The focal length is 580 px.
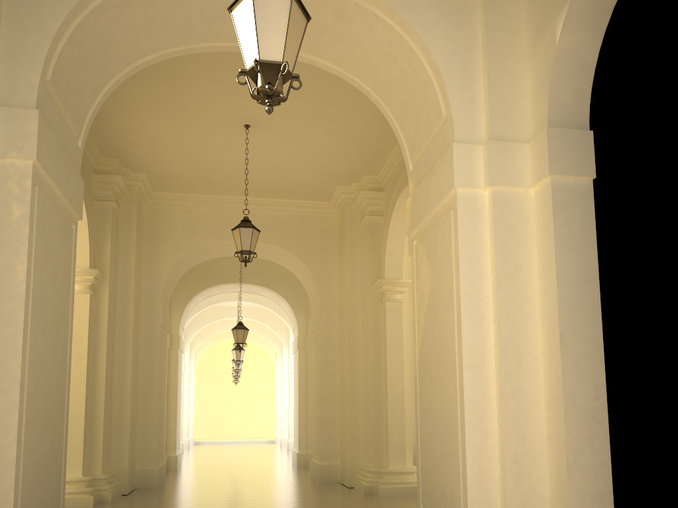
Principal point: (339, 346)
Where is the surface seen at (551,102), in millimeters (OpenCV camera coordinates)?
(1869, -2153, 5106)

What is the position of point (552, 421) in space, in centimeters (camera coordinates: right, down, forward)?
(183, 65, 497)

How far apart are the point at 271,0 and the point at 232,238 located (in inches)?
409

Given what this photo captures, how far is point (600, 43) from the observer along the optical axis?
5.02 meters

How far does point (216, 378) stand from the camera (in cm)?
3918

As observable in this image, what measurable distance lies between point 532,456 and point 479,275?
1661 mm

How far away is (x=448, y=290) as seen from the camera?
548cm

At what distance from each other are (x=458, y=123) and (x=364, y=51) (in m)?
1.55

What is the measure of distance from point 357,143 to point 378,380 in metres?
4.63

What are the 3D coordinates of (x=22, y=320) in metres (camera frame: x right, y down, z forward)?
(-2.46, -0.20, 4.51)

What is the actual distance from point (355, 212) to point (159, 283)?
15.4ft

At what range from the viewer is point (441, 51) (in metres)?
5.45

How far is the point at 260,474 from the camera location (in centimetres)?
1537

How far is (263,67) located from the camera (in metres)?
3.39

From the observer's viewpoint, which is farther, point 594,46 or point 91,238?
point 91,238

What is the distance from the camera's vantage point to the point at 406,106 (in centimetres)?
628

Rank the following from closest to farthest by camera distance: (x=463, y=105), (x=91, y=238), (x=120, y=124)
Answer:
(x=463, y=105)
(x=120, y=124)
(x=91, y=238)

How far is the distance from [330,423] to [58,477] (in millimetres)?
8298

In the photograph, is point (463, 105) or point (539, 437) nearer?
point (539, 437)

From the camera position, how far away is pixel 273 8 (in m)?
3.34

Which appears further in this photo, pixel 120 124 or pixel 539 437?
pixel 120 124

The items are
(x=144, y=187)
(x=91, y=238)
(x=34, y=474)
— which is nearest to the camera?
(x=34, y=474)

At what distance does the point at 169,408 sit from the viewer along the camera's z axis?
17.1m
